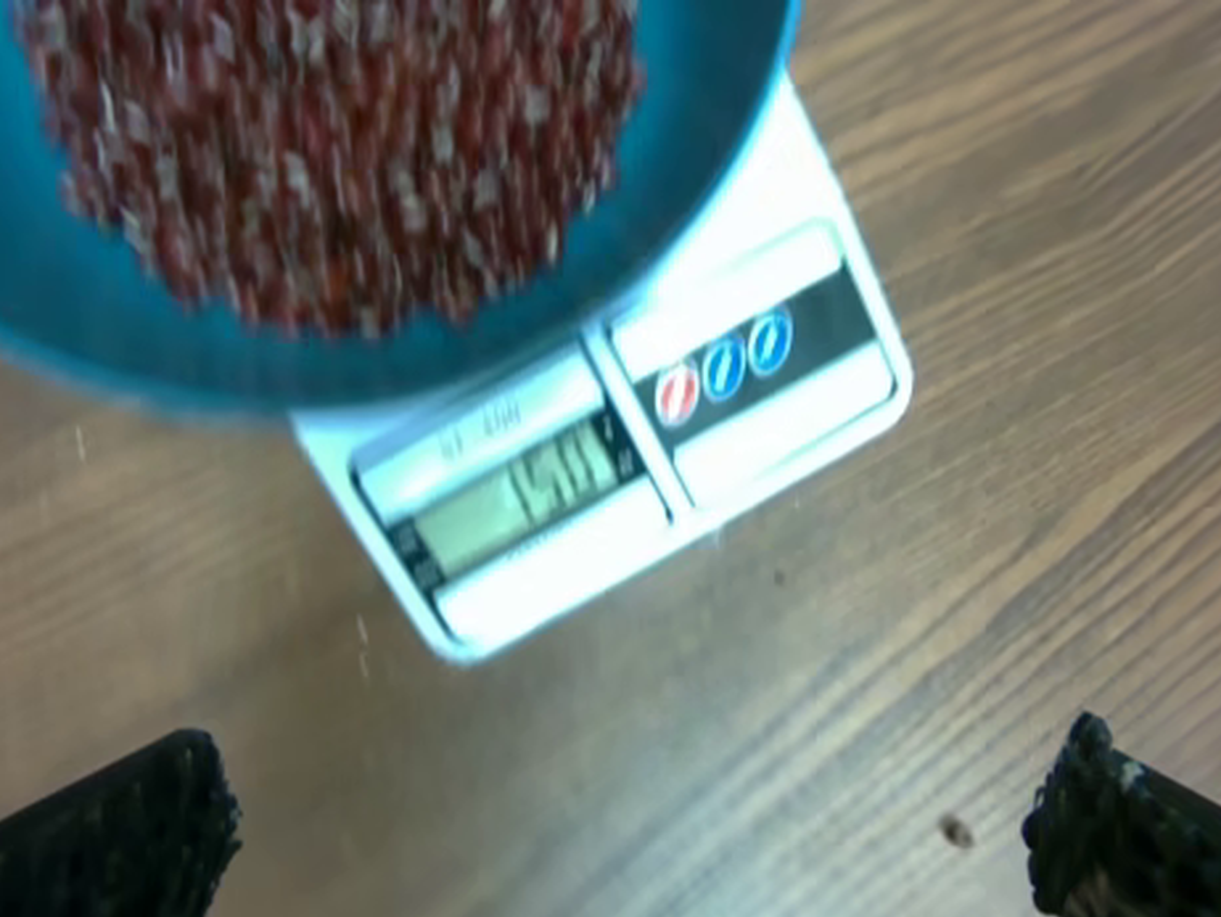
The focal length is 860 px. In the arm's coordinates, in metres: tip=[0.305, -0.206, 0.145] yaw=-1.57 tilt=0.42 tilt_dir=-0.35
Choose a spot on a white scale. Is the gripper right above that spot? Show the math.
White scale: at (521, 487)
Where the gripper would land: (571, 572)
Error right in the picture ≈ -0.013 m
Error up in the picture ≈ 0.023 m
Picture right, in the arm's axes = (cos(yaw), sin(yaw)) = (cos(-1.57), sin(-1.57)) = (0.001, -1.000)
Picture up, in the arm's axes = (-sin(yaw), cos(yaw)) = (1.000, 0.001)
Move = error right · picture right + error up · picture up = -0.013 · (0.001, -1.000) + 0.023 · (1.000, 0.001) = (0.023, 0.013) m
New position = tip + move = (0.305, -0.206) + (0.023, 0.013) = (0.328, -0.193) m
Distance to move = √(0.023² + 0.013²) = 0.026 m
Lined up (within 0.02 m)? 0.026 ≥ 0.02, so no
